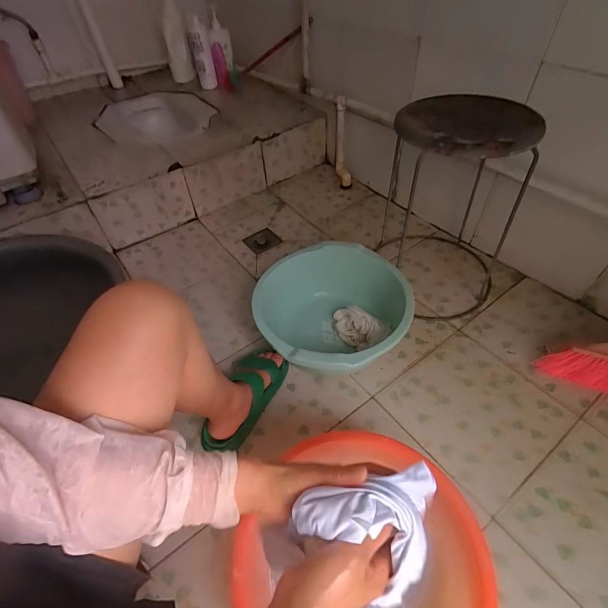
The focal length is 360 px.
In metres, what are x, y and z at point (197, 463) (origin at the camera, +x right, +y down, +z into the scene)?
(-0.107, 0.161, 0.360)

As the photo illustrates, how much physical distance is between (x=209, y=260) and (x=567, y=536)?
108.1 centimetres

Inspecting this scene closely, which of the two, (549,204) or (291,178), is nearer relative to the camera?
(549,204)

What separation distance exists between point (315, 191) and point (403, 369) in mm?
816

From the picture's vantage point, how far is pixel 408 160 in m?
1.14

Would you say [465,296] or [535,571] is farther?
[465,296]

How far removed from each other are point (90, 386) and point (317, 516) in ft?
0.85

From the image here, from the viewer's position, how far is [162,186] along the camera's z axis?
1160 millimetres

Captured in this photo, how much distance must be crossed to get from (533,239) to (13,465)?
41.66 inches

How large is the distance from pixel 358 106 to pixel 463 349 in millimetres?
861

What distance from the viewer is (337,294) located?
0.96 m

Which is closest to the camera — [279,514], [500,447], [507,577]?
[279,514]

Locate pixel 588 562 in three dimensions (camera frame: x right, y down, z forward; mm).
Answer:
(468, 424, 587)

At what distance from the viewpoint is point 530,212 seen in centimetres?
85.4

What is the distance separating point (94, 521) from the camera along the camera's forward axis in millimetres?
319

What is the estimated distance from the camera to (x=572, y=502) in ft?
2.11

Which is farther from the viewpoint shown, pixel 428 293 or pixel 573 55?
pixel 428 293

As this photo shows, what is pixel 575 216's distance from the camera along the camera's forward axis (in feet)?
2.70

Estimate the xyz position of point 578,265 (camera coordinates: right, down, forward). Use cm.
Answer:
(68.6, -9.7, 89.3)

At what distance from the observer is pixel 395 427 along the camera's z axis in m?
0.75

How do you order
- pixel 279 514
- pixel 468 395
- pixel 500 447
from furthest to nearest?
pixel 468 395 > pixel 500 447 > pixel 279 514

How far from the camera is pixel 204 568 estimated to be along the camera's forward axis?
62.0 cm

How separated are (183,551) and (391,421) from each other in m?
0.46
